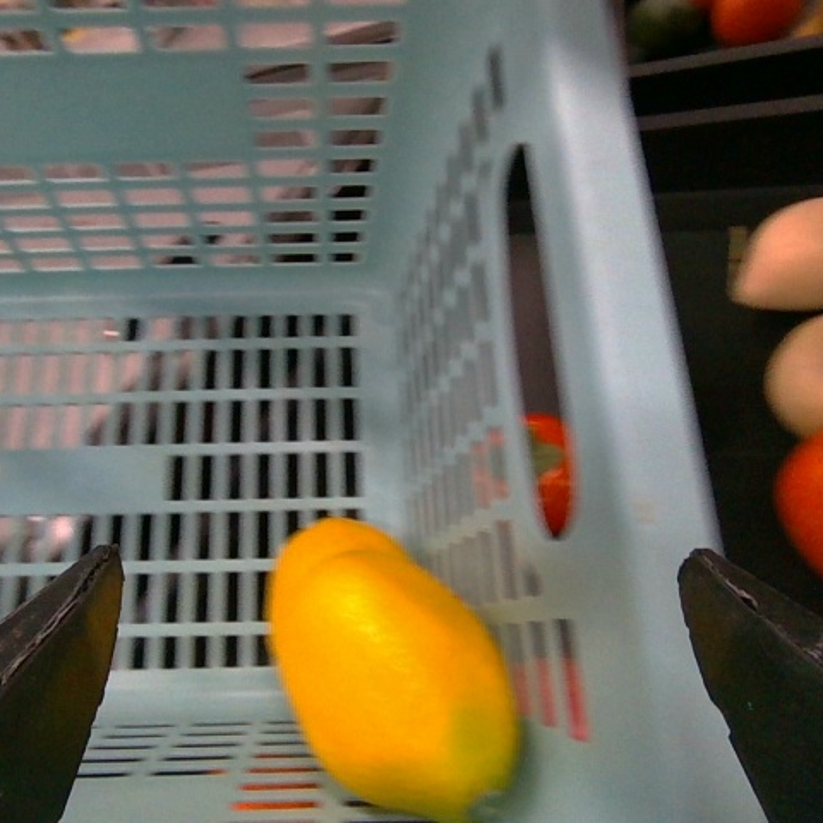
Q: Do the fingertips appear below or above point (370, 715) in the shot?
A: above
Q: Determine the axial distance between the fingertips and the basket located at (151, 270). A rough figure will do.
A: 0.25 m
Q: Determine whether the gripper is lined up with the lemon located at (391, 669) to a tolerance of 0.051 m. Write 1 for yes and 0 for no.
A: 0
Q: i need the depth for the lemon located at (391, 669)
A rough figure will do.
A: 0.20 m
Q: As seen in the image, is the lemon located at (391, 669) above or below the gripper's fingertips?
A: below
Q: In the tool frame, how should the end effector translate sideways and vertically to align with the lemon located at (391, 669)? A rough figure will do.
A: 0.01 m right and 0.09 m down
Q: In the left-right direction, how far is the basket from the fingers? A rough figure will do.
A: 0.10 m left
